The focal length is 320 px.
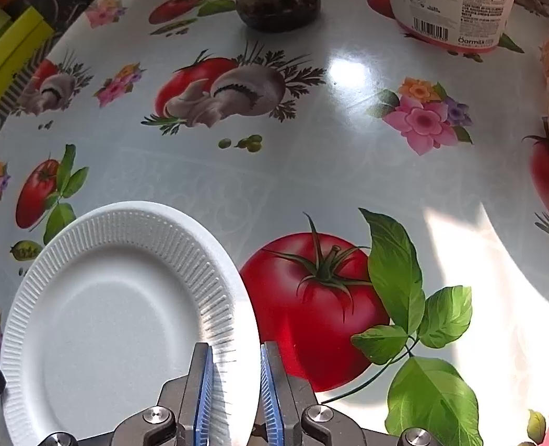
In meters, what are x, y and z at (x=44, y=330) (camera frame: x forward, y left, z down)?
(0.155, 0.143, 0.063)

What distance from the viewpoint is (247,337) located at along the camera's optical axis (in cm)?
11.6

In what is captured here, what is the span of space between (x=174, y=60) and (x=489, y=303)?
0.271 meters

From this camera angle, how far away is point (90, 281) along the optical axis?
16.1 centimetres

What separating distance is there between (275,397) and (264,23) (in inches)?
9.47

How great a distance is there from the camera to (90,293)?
158 mm

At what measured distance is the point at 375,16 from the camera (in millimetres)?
201

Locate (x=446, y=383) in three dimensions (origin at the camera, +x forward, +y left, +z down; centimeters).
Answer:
(10.2, -7.0, 5.9)

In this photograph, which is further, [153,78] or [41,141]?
[41,141]

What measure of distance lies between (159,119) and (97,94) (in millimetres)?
111

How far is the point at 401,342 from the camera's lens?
0.114 m

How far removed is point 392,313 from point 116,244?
142 mm

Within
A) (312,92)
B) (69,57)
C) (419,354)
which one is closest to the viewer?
(419,354)

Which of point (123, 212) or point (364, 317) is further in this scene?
point (123, 212)

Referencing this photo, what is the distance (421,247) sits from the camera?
0.418ft

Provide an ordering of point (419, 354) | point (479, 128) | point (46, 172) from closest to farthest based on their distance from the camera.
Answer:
point (419, 354) → point (479, 128) → point (46, 172)

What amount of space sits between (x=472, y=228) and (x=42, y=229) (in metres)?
0.277

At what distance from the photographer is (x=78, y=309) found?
0.510 ft

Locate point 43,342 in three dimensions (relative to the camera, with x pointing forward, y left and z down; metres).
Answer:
(0.152, 0.143, 0.071)

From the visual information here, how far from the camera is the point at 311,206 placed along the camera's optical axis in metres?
0.148

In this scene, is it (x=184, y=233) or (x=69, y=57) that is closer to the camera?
(x=184, y=233)

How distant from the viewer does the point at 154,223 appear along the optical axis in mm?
153

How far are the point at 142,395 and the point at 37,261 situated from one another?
11.5cm
